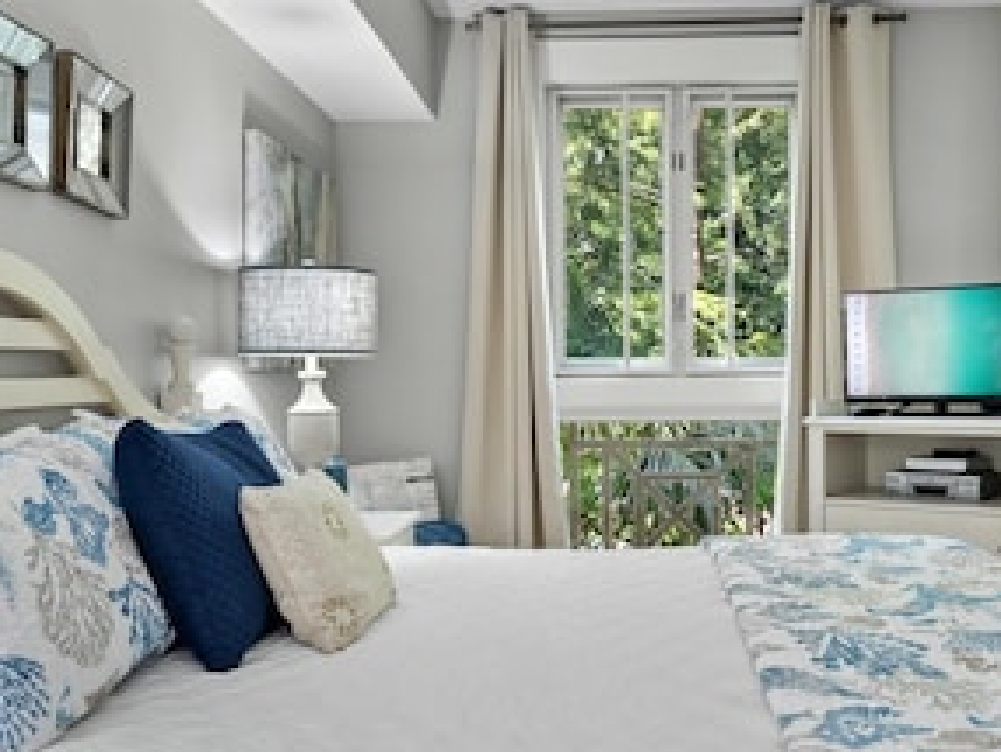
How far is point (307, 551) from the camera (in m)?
1.97
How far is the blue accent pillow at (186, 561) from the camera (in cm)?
184.0
